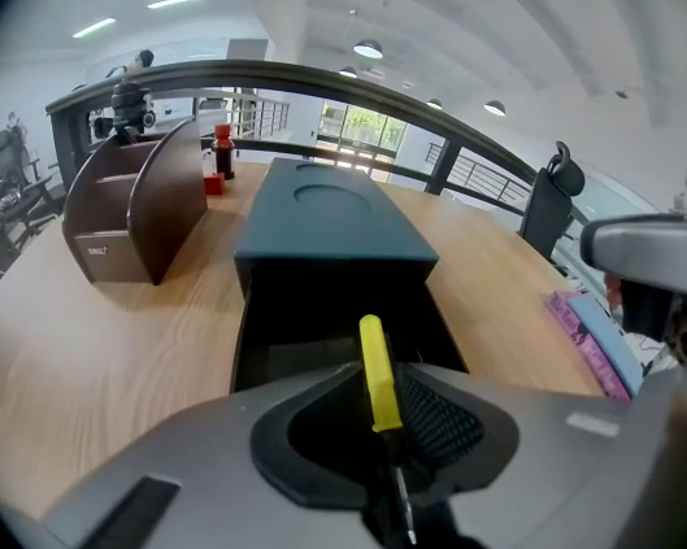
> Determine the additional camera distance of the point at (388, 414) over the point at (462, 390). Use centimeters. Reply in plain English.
The additional distance from the camera to the point at (388, 414), beyond the point at (462, 390), is 3.0 centimetres.
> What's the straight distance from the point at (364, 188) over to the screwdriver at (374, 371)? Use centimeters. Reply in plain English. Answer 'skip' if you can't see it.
The distance separating the point at (364, 188) and the screwdriver at (374, 371) is roughly 21.7 centimetres.
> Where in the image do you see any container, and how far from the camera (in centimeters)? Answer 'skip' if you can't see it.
(334, 216), 16.7 centimetres
